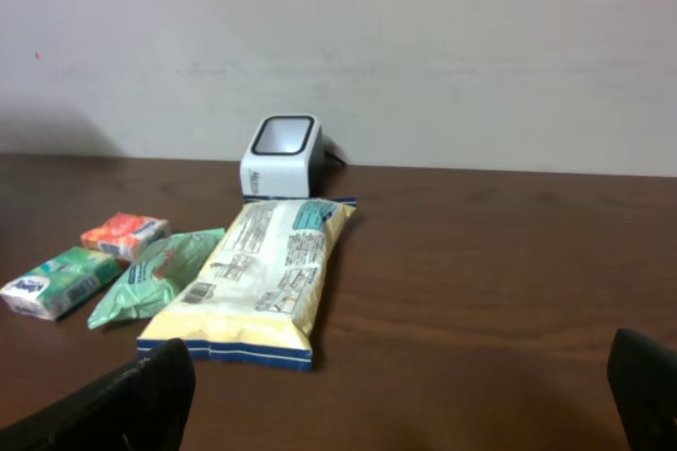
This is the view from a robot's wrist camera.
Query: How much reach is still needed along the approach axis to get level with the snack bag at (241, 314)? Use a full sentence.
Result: Along the gripper's pointing direction, the snack bag at (241, 314) lies ahead of the fingertips by 17.4 cm.
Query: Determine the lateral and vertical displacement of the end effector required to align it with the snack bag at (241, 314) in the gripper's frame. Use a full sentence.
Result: The alignment correction needed for the snack bag at (241, 314) in the end effector's frame is 11.4 cm to the left and 11.5 cm down.
